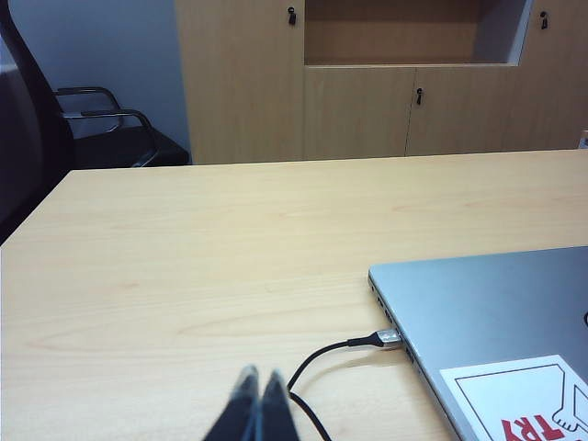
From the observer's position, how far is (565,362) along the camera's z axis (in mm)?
290

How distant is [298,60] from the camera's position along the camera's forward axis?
1.755m

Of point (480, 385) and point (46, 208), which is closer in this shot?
point (480, 385)

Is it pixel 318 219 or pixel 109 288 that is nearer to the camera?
pixel 109 288

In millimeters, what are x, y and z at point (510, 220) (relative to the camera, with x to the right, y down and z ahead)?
(266, -2, 536)

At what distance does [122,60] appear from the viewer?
2.066 metres

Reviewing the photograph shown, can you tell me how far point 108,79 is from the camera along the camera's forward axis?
6.881ft

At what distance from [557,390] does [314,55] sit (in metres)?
2.137

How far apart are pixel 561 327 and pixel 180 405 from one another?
28.7 cm

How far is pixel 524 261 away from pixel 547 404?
179mm

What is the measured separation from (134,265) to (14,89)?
74.89 inches

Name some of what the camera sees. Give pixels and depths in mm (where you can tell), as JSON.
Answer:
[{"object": "charging cable", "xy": [317, 353]}, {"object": "laptop", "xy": [496, 322], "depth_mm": 326}, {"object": "table", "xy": [184, 258], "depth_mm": 444}]

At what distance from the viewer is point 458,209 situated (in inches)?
22.19

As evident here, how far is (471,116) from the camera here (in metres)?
2.001

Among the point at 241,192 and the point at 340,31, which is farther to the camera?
the point at 340,31

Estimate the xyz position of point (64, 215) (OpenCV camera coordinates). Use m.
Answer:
(-0.303, -0.008, 0.536)

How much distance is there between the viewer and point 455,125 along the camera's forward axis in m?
2.007

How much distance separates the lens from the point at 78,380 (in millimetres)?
298
